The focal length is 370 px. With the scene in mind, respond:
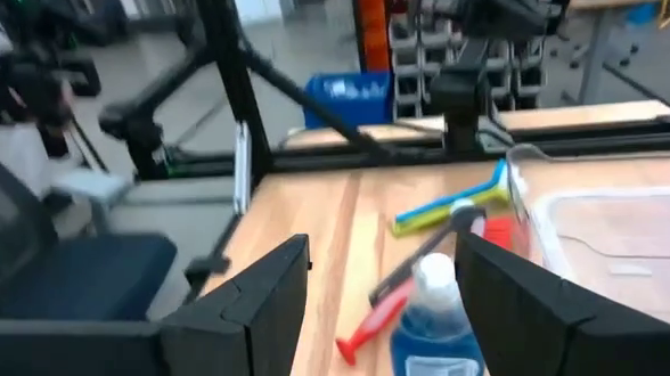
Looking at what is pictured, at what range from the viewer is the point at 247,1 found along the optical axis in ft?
16.291

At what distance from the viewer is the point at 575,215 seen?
11.87 inches

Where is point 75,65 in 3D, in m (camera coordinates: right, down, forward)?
(-0.365, -0.173, 0.520)

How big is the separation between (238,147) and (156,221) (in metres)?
1.758

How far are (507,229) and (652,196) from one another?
6.64 inches

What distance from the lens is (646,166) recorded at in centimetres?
53.1

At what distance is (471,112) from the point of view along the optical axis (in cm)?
57.8

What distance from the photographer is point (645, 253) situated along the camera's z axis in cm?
30.5

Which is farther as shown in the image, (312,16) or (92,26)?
(312,16)

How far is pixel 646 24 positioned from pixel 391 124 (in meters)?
4.173

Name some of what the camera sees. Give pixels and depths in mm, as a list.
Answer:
- lone bottle [435,320]: 243 mm

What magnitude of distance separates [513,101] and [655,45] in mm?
2108

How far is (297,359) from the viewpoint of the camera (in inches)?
14.73

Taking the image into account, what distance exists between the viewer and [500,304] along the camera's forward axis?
0.078 meters

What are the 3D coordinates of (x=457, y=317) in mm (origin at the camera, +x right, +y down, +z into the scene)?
(81, 86, 242)

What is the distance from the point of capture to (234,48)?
1.838 ft

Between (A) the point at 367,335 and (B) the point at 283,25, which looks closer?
(A) the point at 367,335

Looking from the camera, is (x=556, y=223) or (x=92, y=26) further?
(x=92, y=26)
